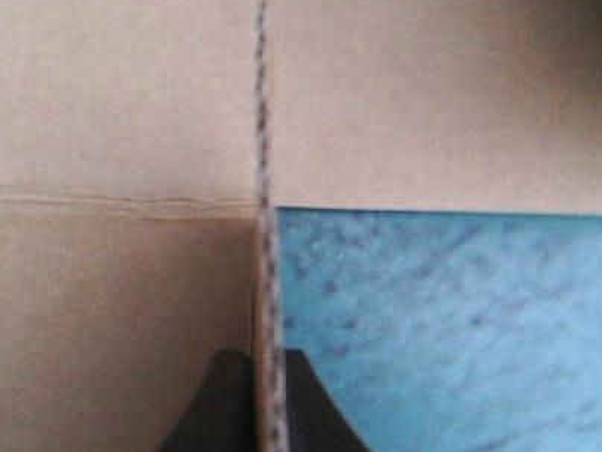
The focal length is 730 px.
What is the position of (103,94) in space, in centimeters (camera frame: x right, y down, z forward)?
(-4.4, -2.9, 16.2)

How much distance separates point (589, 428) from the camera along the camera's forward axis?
0.554ft

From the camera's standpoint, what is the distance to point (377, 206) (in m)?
0.17

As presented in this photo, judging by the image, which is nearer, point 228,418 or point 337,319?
point 228,418

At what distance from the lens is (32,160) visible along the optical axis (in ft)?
0.53

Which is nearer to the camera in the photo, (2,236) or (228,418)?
(228,418)

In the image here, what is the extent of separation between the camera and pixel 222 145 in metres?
0.16

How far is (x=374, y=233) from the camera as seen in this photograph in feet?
0.55

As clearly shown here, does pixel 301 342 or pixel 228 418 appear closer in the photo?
pixel 228 418

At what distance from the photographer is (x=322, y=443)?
9.0 cm

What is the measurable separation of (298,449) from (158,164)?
0.296 ft

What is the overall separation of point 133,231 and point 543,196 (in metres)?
0.09

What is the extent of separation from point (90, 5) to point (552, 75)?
10.5 centimetres

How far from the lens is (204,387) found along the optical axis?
0.10m

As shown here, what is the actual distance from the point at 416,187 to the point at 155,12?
0.232 ft

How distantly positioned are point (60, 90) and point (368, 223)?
75 millimetres

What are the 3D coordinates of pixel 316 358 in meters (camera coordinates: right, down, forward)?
(0.003, 0.029, 0.165)

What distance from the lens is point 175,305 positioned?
0.526 ft

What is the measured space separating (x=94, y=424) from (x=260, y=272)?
48 mm

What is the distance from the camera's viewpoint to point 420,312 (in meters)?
0.17

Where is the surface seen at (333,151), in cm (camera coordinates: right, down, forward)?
(0.7, -1.7, 16.5)
